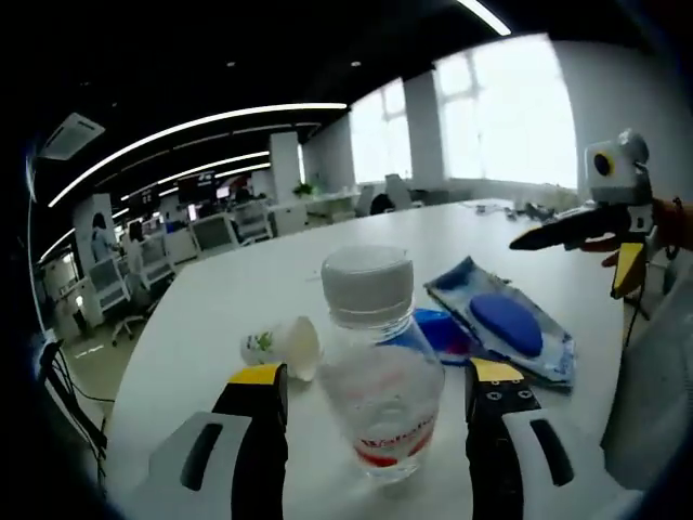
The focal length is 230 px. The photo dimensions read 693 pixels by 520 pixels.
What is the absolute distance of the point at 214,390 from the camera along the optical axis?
21.0 centimetres

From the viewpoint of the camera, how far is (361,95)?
3542 millimetres

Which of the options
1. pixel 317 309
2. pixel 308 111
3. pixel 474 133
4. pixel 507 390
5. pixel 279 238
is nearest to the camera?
pixel 507 390

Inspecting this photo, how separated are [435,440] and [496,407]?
0.137 metres

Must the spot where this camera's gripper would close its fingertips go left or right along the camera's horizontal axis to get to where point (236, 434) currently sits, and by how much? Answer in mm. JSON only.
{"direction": "left", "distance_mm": 40}

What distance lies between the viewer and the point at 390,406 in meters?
0.076

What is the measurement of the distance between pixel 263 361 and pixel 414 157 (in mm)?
3477

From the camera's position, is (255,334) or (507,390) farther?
(255,334)

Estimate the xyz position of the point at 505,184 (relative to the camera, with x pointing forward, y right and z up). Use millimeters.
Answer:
(2119, 1489, 918)

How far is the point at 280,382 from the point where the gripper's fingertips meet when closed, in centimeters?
5.2

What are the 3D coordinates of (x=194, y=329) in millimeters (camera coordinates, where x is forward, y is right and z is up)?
(337, -343, -121)

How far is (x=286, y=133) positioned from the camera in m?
4.777

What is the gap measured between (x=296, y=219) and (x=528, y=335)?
3243 millimetres

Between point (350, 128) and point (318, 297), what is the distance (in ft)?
15.836

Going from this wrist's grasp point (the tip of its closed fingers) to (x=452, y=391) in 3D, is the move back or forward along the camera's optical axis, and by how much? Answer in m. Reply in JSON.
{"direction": "forward", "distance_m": 0.080}

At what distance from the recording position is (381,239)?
2.529ft

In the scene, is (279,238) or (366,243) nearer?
(366,243)

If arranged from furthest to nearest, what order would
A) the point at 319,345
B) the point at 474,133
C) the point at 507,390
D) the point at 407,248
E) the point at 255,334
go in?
the point at 474,133 > the point at 407,248 > the point at 319,345 > the point at 255,334 > the point at 507,390

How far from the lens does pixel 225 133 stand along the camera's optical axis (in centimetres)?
361.0

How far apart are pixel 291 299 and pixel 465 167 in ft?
9.158

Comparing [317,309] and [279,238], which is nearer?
[317,309]

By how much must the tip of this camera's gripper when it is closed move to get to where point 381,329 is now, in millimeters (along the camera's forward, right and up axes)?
(-51, 6, 30)

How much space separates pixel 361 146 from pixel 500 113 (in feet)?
9.541

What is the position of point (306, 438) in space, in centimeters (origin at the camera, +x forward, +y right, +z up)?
(16.6, -6.0, -16.0)

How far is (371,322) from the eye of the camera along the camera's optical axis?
0.071 metres

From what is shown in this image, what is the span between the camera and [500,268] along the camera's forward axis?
18.39 inches

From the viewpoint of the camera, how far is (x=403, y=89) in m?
2.770
